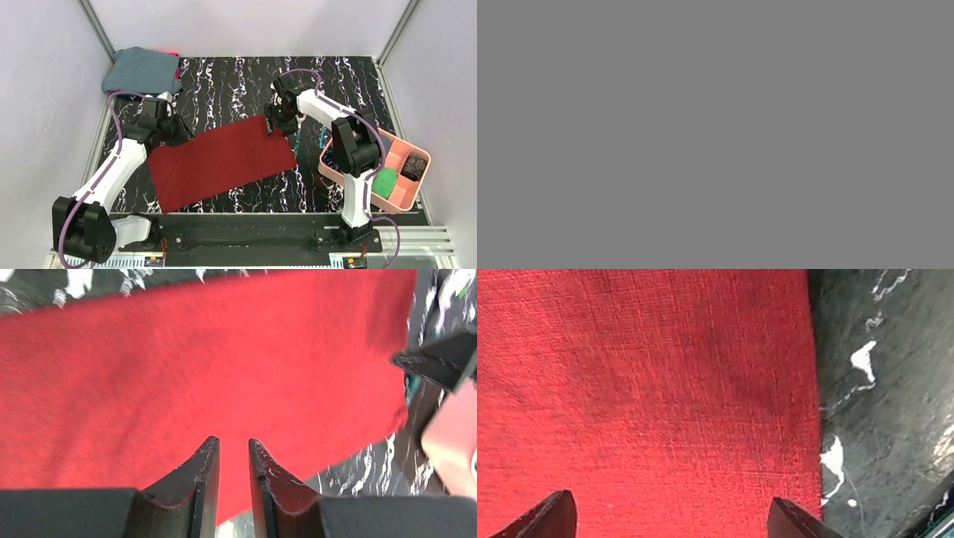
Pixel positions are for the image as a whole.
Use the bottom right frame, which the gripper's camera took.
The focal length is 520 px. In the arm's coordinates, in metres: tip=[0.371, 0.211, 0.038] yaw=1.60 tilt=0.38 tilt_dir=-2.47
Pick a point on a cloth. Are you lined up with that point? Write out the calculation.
Cloth: pixel (534, 343)
Spot straight below the gripper: (687, 453)
Offset right in the picture ≈ -0.048 m
Offset up in the picture ≈ 0.036 m
Picture right, in the arm's axes = (cos(yaw), sin(yaw)) = (cos(1.60), sin(1.60)) = (-0.029, 1.000)
Picture up, in the arm's axes = (-sin(yaw), cos(yaw)) = (-1.000, -0.029)
Move = offset right · picture right + offset up · picture up = -0.048 · (-0.029, 1.000) + 0.036 · (-1.000, -0.029) = (-0.035, -0.049) m
Target = tip + move = (0.371, 0.211) + (-0.035, -0.049) = (0.336, 0.162) m
Length of the move = √((-0.035)² + (-0.049)²) = 0.060 m
Lined up (within 0.02 m)? 0.060 ≥ 0.02, so no
